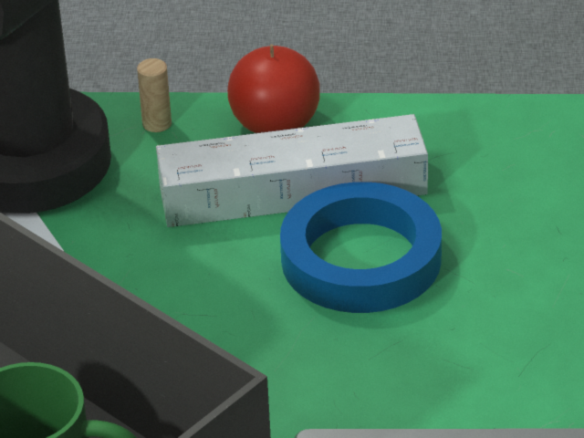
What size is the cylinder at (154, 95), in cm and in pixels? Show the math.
Actual size ≈ 5.7 cm
Endpoints: (151, 58), (158, 132)
Size in the image = √((158 − 151)² + (132 − 58)²) = 74 px
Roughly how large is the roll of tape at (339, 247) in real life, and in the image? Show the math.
Actual size ≈ 10.9 cm
Endpoints: (280, 247), (441, 247)
Size in the image = 441 − 280 = 161 px
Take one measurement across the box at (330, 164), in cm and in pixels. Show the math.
Actual size ≈ 19.0 cm
Endpoints: (159, 186), (427, 153)
Size in the image = √((427 − 159)² + (186 − 153)²) = 270 px
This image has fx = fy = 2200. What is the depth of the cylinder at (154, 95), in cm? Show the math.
Distance from the camera = focal length × actual size ÷ size in the image = 2200 × 5.7 ÷ 74 = 169.5 cm
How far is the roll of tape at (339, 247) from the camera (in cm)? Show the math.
Distance from the camera = focal length × actual size ÷ size in the image = 2200 × 10.9 ÷ 161 = 148.9 cm
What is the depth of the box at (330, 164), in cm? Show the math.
Distance from the camera = focal length × actual size ÷ size in the image = 2200 × 19.0 ÷ 270 = 154.8 cm
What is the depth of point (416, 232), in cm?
150.0
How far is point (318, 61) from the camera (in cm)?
292.4
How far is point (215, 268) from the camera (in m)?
1.514
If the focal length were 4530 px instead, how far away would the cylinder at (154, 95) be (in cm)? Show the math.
Distance from the camera = focal length × actual size ÷ size in the image = 4530 × 5.7 ÷ 74 = 348.9 cm
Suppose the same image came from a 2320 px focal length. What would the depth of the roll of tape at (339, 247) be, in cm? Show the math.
Distance from the camera = focal length × actual size ÷ size in the image = 2320 × 10.9 ÷ 161 = 157.1 cm
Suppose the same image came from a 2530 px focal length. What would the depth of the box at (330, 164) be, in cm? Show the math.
Distance from the camera = focal length × actual size ÷ size in the image = 2530 × 19.0 ÷ 270 = 178.0 cm
